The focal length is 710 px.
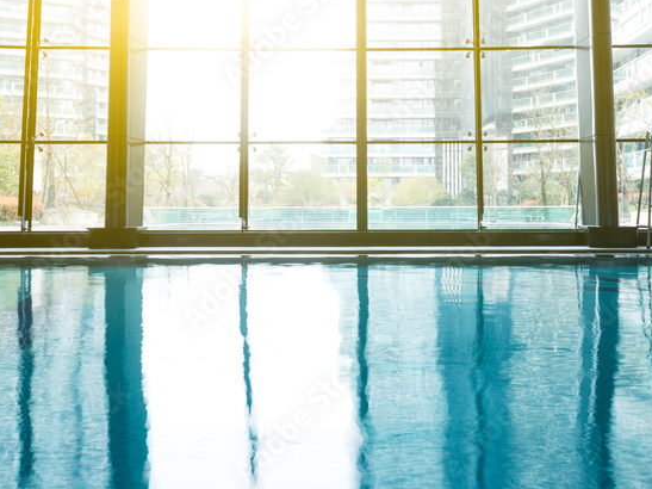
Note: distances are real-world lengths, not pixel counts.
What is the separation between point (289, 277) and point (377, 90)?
3.74 metres

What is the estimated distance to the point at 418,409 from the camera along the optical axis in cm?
171

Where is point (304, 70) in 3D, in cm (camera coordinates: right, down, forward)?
(-25, -205, 848)

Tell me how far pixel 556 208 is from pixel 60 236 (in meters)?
5.86

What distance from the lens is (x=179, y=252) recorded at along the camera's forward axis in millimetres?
7890

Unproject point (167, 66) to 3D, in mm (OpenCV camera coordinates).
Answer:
(-1858, -2098, 8522)

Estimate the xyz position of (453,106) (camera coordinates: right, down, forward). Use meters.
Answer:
(1.51, -1.62, 8.35)

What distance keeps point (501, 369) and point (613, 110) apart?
6.52 metres

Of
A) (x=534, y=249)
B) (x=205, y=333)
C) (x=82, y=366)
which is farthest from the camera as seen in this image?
(x=534, y=249)

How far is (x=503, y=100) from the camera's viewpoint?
829cm

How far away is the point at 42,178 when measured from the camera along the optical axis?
8543 millimetres

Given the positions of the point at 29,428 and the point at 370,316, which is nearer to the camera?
the point at 29,428

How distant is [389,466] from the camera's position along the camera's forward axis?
4.28ft

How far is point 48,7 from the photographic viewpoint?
872 cm

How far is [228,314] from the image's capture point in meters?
3.54

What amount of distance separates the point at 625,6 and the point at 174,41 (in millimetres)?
5262

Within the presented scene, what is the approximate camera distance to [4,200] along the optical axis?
8.55 metres

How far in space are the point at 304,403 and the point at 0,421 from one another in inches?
27.8

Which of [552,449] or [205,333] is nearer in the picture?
[552,449]

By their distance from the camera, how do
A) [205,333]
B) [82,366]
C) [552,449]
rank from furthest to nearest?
[205,333]
[82,366]
[552,449]

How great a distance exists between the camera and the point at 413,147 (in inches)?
330

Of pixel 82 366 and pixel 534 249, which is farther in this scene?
pixel 534 249

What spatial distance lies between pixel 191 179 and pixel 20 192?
1.96 m
